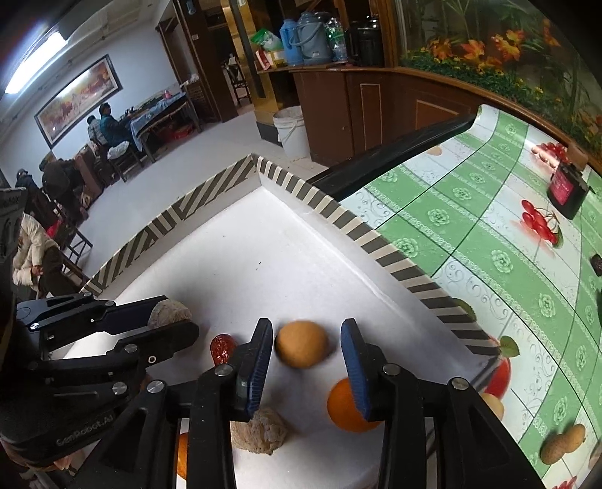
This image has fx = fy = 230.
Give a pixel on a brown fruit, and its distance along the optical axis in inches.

(301, 348), 4 inches

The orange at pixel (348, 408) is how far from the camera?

The orange at pixel (348, 408) is at a depth of 4 inches.

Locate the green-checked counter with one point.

(470, 226)

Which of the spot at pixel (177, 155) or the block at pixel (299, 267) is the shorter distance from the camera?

No block in view, so I can't say.

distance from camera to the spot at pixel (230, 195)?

From the viewpoint of this photo, the spot at pixel (230, 195) is 7 inches away.

